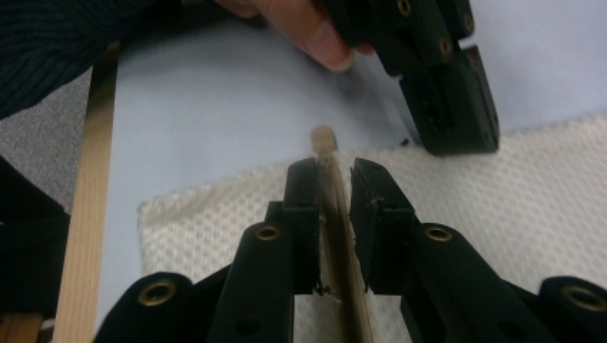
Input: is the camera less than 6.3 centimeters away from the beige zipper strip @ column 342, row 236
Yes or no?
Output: No.
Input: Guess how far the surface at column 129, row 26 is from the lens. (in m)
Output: 0.156 meters.
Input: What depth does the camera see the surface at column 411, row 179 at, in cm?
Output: 12.9 centimeters.
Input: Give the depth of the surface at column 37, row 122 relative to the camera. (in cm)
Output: 89.5 centimeters.
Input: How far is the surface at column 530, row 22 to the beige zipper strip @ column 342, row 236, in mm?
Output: 175 millimeters.
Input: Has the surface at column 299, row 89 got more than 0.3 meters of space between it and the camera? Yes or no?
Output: No.
